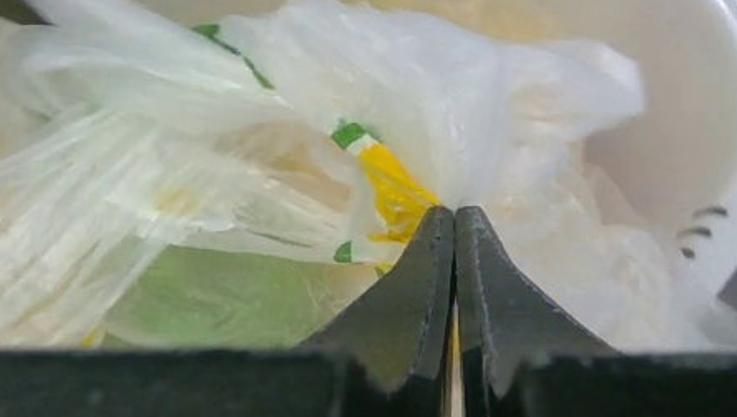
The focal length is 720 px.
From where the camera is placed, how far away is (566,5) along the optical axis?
34.4 cm

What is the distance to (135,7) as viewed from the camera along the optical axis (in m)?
0.174

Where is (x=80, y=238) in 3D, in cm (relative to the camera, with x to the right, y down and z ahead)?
(-6.4, 0.6, 17.1)

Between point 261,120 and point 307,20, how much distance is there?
0.084 ft

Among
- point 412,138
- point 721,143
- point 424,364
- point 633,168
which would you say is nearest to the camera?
point 424,364

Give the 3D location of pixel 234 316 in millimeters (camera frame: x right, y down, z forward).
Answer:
(-31, 26, 182)

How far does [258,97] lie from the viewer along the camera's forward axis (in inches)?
6.48

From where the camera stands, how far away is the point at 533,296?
0.094 metres

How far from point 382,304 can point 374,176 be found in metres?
0.072

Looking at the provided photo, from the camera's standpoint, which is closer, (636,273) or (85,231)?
(85,231)

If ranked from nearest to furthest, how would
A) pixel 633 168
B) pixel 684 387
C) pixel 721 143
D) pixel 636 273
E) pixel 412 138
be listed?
pixel 684 387 → pixel 412 138 → pixel 636 273 → pixel 721 143 → pixel 633 168

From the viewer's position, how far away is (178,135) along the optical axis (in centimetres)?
17.4

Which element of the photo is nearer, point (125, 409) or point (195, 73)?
point (125, 409)

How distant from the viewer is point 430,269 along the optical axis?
0.345 ft

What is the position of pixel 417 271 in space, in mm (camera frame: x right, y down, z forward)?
(7, 9, 106)

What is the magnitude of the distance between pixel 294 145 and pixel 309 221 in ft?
0.061

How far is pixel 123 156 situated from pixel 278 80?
0.040 metres

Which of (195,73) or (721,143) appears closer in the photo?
(195,73)

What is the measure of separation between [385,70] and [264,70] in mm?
27

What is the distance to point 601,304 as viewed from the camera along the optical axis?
8.33 inches

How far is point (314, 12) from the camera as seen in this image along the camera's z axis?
168 mm

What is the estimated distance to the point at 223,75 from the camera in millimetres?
165

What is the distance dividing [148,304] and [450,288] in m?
0.100
